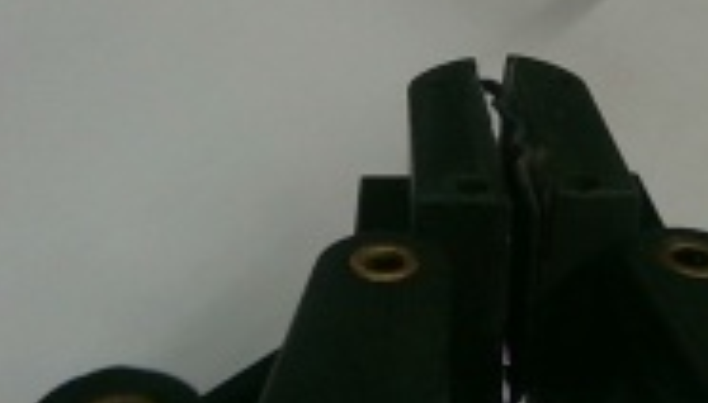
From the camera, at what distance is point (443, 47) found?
244mm

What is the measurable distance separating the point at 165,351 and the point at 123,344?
0.033 feet

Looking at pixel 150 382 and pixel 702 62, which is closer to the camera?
pixel 150 382

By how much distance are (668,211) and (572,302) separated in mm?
151

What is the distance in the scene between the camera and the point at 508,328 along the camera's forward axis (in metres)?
0.086

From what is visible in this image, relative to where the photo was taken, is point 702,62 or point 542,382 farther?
point 702,62

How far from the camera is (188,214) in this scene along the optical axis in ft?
0.721

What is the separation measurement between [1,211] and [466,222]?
0.174 metres

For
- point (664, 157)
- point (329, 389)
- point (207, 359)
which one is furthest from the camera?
point (664, 157)

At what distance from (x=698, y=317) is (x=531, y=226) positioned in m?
0.020

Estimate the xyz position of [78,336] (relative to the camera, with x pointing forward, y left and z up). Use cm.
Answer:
(20.6, 6.5, -3.1)

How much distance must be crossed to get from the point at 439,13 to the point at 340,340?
0.199 m

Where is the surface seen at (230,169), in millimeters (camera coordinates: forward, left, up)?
(226, 33, 9)

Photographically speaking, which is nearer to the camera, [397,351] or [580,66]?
[397,351]

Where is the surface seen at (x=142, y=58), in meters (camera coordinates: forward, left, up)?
(0.243, 0.061, 0.042)

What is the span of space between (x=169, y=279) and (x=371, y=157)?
0.061m

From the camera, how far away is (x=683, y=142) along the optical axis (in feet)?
0.749

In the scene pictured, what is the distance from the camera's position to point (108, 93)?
0.237 metres

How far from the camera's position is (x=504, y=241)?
8.0 cm

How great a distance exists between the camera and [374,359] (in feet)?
0.210

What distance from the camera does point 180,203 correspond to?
0.221 metres

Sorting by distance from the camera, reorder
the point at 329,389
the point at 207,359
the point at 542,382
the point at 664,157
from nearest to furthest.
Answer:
the point at 329,389 < the point at 542,382 < the point at 207,359 < the point at 664,157

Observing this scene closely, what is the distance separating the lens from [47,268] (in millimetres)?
214
